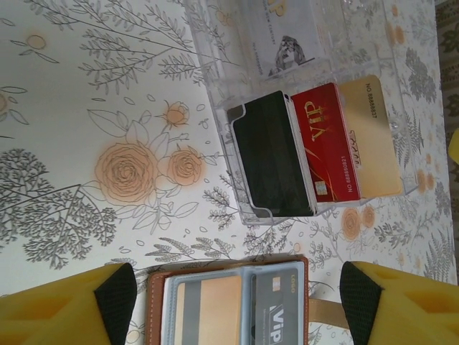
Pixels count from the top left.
Operator: Facing the camera, which way do I nudge the grey card at pixel [276, 313] so it gets nearer the gold card at pixel [369, 136], my left or right? Format: JSON
Robot: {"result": "left"}
Operator: Looking at a transparency of this image from its reverse side, is the red card at pixel [326, 140] to the left or right? Format: JSON
Robot: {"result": "left"}
Operator: If the grey card at pixel [276, 313] is handed over to where the gold card at pixel [369, 136] sits, which way does it travel in the image, left or right? Format: JSON
Robot: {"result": "right"}
Operator: Using top-left origin pixel coordinates, which of the grey card at pixel [276, 313] or the gold card at pixel [369, 136] has the maximum vertical coordinate? Format: JSON
Robot: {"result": "the grey card"}
